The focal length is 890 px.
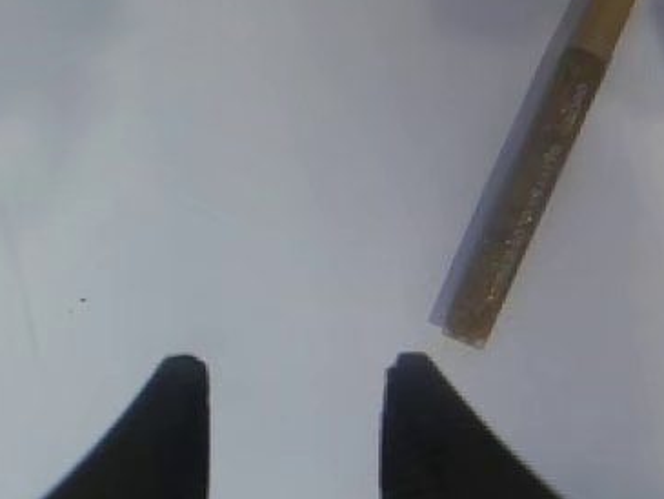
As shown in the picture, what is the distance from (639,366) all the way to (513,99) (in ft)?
0.335

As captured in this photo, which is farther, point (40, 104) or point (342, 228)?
point (342, 228)

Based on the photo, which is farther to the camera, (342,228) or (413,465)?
(342,228)

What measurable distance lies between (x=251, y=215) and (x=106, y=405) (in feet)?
0.239

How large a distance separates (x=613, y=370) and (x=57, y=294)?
18.4 centimetres

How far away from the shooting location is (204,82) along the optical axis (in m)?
0.263

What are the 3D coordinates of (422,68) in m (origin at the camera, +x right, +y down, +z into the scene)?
(0.028, -0.056, 0.277)

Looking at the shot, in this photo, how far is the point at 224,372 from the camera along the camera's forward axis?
0.924ft

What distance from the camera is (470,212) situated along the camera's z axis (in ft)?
0.951

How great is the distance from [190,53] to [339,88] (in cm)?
4.7

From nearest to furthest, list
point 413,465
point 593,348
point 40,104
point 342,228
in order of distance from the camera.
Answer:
point 413,465 < point 40,104 < point 342,228 < point 593,348

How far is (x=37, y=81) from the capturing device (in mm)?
252

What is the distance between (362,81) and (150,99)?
0.065 metres

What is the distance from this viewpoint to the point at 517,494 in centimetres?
8.7

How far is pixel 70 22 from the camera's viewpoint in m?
0.251

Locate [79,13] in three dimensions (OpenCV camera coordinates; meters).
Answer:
(-0.073, -0.068, 0.251)

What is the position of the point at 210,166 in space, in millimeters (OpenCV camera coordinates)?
(-37, -25, 268)

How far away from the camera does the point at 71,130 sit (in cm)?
25.7

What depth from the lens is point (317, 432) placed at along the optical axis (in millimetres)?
292

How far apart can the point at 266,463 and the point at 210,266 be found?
2.62 inches

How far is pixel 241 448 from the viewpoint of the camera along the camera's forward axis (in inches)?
11.33

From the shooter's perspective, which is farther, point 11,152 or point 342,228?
point 342,228

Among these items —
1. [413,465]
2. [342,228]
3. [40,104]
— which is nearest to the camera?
[413,465]
